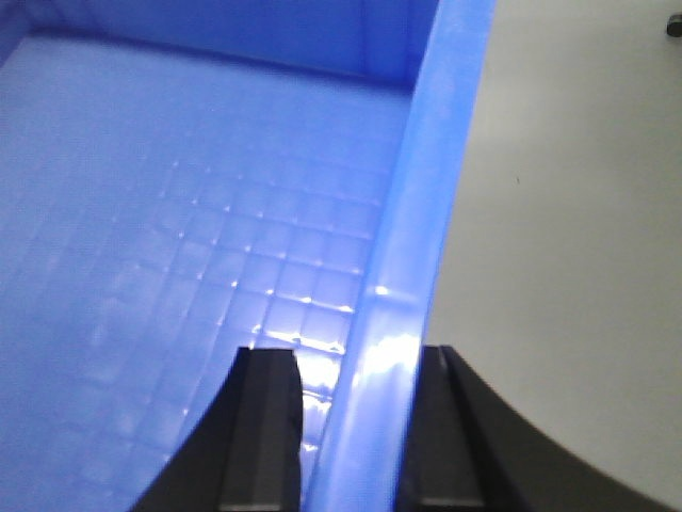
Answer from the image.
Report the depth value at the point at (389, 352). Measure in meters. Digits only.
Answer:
0.102
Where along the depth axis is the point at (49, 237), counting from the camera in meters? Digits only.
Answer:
0.295
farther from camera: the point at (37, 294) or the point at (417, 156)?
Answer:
point at (37, 294)
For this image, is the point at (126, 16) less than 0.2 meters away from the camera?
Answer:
nope
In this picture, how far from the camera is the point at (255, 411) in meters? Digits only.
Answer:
0.093
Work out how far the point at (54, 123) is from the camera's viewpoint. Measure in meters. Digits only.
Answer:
0.341
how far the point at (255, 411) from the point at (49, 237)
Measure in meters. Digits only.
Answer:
0.252
